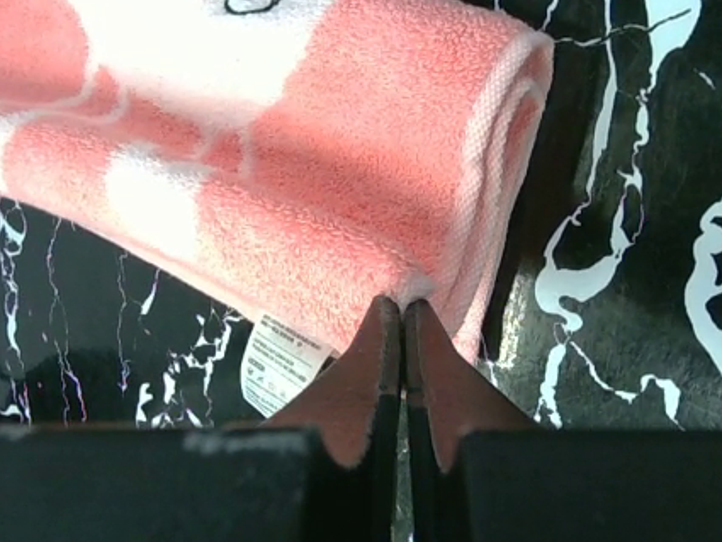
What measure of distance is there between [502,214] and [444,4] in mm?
56

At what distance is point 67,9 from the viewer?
0.23m

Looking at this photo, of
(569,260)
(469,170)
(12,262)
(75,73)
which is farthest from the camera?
(12,262)

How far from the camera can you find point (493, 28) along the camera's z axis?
15.5 cm

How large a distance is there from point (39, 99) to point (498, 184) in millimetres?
168

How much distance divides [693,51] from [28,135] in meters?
0.19

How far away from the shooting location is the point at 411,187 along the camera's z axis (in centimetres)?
16.6

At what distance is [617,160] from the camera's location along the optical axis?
0.17 meters

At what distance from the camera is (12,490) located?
0.03m

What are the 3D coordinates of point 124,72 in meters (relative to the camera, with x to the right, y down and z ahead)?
(-0.079, -0.067, 0.224)

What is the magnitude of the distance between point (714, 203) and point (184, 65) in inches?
6.22

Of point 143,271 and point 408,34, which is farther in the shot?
point 143,271

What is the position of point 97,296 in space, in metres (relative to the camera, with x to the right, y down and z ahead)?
(-0.120, 0.011, 0.314)

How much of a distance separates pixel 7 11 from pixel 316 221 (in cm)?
17.4

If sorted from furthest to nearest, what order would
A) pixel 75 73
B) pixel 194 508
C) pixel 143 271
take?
pixel 143 271, pixel 75 73, pixel 194 508

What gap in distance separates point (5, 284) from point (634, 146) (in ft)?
1.06

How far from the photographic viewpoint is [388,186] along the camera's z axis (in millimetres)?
170

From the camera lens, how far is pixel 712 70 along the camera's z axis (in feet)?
0.48

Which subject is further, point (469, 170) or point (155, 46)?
point (155, 46)

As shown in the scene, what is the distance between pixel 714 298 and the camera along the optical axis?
0.16m

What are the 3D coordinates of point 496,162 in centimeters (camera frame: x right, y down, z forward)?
(3.3, -2.6, 15.8)

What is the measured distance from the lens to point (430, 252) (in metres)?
0.16
